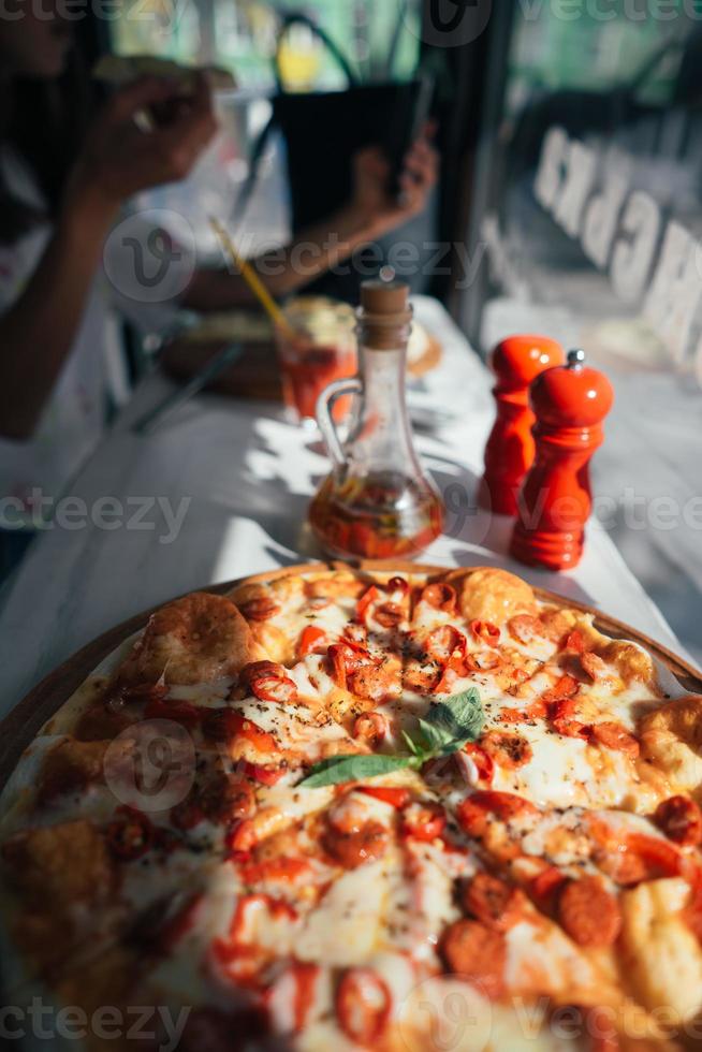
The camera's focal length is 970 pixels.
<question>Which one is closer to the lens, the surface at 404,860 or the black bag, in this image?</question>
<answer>the surface at 404,860</answer>
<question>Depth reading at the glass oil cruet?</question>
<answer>around 25.4 in</answer>
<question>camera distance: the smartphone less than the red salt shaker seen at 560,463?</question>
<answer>no</answer>
